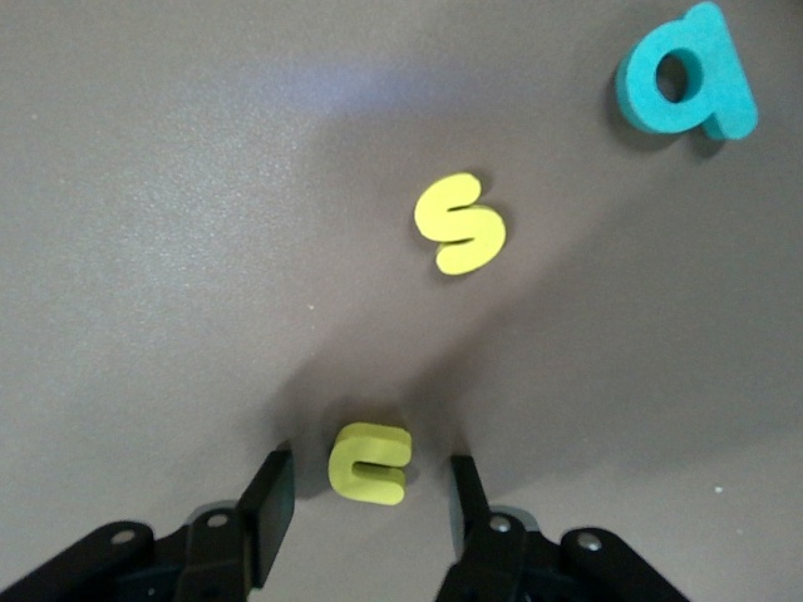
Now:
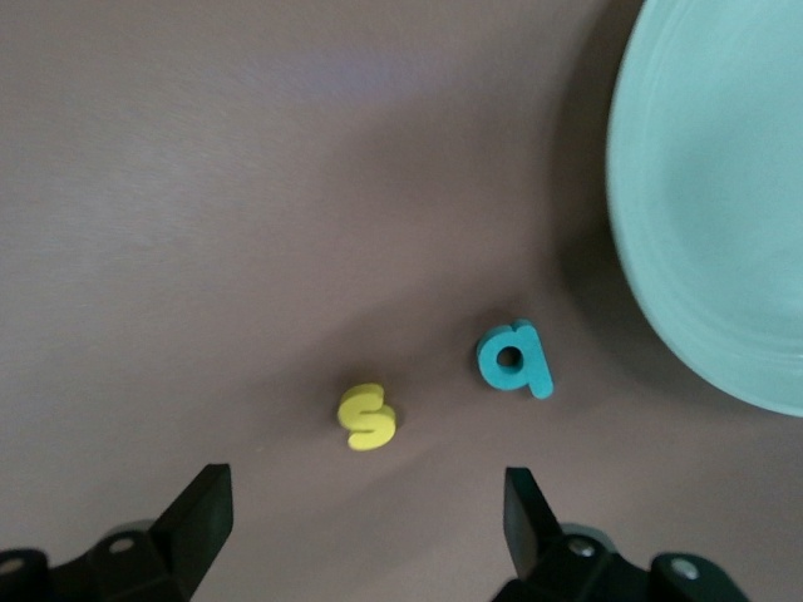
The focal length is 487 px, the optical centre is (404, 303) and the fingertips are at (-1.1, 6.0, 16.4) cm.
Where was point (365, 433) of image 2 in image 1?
[460, 244]
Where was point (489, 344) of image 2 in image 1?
[640, 53]
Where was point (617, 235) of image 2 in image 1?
out of view
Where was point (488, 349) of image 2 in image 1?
[639, 61]
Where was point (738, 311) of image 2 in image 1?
out of view
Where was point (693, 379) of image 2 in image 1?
out of view
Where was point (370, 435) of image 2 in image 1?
[469, 247]
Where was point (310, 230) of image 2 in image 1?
out of view
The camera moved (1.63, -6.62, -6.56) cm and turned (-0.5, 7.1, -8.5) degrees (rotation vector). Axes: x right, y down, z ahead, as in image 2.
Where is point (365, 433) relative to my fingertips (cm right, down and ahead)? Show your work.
Same point in image 1: (460, 244)
Lens distortion: small
Without the rotation = (460, 244) rotated by (0.5, -7.1, 8.5) degrees = (408, 245)
Shift in y = 245 - 433 = -188 px
Pixels from centre = 245 - 303 = -58 px
Depth = (focal length * move down - pixels from centre * move ahead) / shift = (487 * (-6.62) - (-58) * (-6.56)) / (-188) = (-3223.94 - 380.48) / (-188) = -3604.42 / (-188) = 19.2 cm
Right of the camera = (x - centre x) * depth / focal length = (365 - 404) * 19.2 / 487 = -1.5 cm
Down from the camera = (y - centre y) * depth / focal length = (433 - 303) * 19.2 / 487 = 5.1 cm
Offset = (right, down, depth) - fingertips = (-1.5, 5.1, 19.2) - (-1.1, 6.0, 16.4) = (-0.4, -0.9, 2.8) cm
Between the fingers? no
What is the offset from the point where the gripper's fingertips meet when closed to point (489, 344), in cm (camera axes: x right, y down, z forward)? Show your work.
Same point in image 1: (640, 53)
Lens distortion: small
Without the rotation = (640, 53) rotated by (0.5, -7.1, 8.5) degrees = (603, 93)
Shift in y = 93 - 344 = -251 px
Pixels from centre = 93 - 303 = -210 px
Depth = (focal length * move down - pixels from centre * move ahead) / shift = (487 * (-6.62) - (-210) * (-6.56)) / (-251) = (-3223.94 - 1377.6) / (-251) = -4601.54 / (-251) = 18.3 cm
Right of the camera = (x - centre x) * depth / focal length = (489 - 404) * 18.3 / 487 = 3.2 cm
Down from the camera = (y - centre y) * depth / focal length = (344 - 303) * 18.3 / 487 = 1.5 cm
Offset = (right, down, depth) - fingertips = (3.2, 1.5, 18.3) - (-1.1, 6.0, 16.4) = (4.3, -4.5, 1.9) cm
Between the fingers? no
